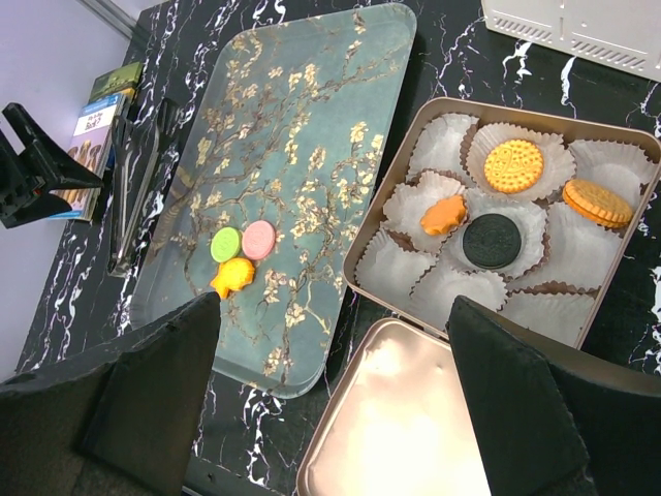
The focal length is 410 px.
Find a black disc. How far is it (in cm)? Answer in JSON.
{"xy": [492, 238], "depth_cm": 33.5}
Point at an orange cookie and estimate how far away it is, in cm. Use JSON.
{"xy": [514, 164], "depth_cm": 34.2}
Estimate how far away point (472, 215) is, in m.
0.347
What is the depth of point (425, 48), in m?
0.440
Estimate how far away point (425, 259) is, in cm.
34.3
